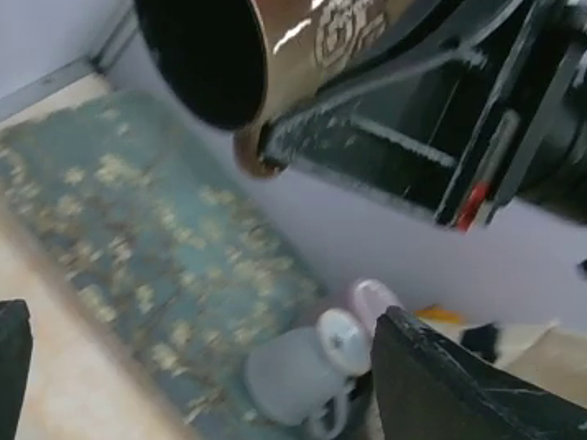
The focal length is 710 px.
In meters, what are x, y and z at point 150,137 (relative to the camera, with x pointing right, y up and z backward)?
(-0.166, 0.095, -0.804)

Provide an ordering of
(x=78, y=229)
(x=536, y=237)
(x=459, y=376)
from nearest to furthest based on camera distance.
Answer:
(x=459, y=376)
(x=78, y=229)
(x=536, y=237)

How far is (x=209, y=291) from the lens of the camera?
2.367ft

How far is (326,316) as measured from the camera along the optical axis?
2.170ft

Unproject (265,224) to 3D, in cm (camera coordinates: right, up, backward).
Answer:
(-3.6, -0.5, -85.7)

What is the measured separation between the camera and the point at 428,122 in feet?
0.92

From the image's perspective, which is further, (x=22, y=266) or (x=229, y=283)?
(x=229, y=283)

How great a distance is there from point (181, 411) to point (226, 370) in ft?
0.25

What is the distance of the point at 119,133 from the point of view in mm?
771

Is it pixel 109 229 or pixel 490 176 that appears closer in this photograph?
pixel 490 176

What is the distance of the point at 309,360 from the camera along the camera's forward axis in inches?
25.70

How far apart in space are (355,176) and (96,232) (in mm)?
444

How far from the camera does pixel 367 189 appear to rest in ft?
0.90

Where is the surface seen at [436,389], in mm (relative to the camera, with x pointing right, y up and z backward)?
(21, -26, -112)

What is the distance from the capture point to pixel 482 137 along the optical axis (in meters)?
0.28

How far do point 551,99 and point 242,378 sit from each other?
0.47m

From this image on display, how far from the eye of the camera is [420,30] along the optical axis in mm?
281

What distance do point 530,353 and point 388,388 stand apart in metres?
0.63

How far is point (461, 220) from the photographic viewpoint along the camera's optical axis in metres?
0.28

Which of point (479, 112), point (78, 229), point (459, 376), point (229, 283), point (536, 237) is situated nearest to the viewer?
point (459, 376)

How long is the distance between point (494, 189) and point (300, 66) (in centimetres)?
11.3

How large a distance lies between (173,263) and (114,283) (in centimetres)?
8.3

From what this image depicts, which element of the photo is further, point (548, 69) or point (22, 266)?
point (22, 266)
